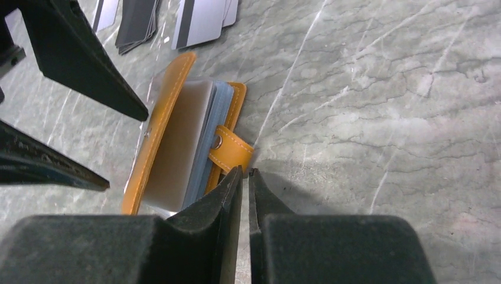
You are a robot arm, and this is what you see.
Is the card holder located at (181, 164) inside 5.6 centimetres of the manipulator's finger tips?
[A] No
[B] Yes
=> B
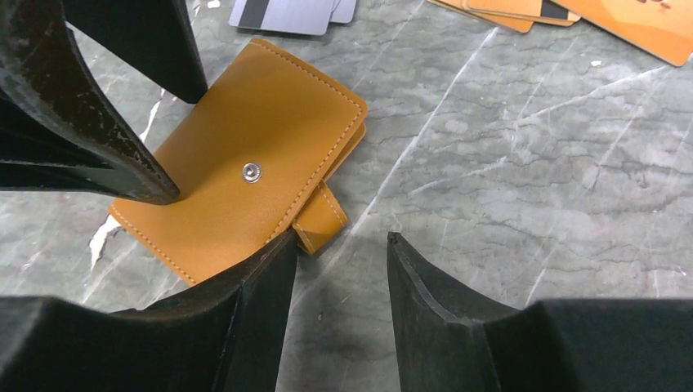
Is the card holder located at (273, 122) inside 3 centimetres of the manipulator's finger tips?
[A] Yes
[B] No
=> B
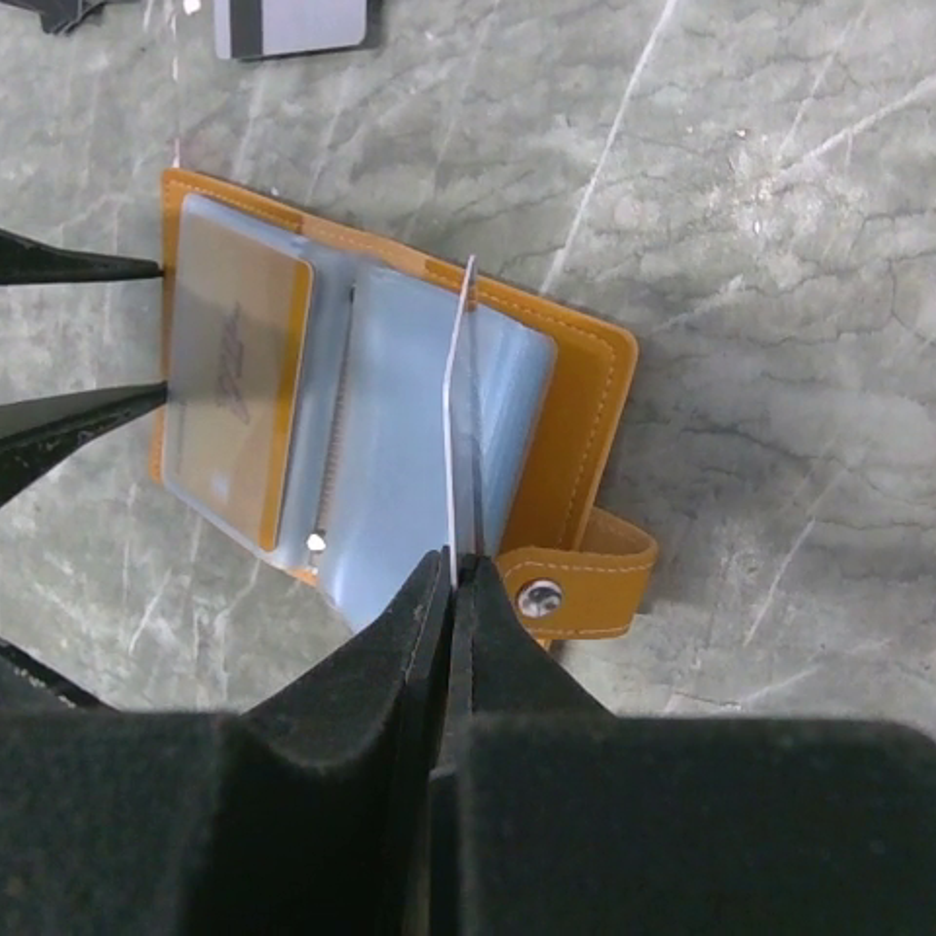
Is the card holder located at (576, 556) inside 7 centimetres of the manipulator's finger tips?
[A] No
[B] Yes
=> B
